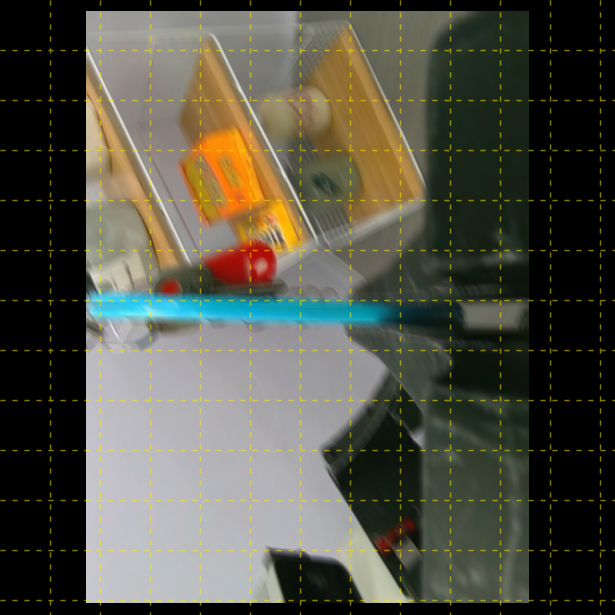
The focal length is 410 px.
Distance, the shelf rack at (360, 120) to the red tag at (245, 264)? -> 617 mm
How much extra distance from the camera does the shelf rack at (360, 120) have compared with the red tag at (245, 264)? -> 530 mm
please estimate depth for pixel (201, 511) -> 570 mm
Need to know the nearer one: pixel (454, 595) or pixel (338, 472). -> pixel (454, 595)
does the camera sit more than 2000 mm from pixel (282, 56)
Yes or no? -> no
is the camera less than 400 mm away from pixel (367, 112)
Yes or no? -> no
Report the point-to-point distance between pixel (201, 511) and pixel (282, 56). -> 779 mm
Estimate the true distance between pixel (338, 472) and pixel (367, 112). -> 605 mm
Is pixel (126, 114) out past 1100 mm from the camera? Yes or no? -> no
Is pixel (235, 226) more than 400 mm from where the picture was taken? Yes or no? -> yes
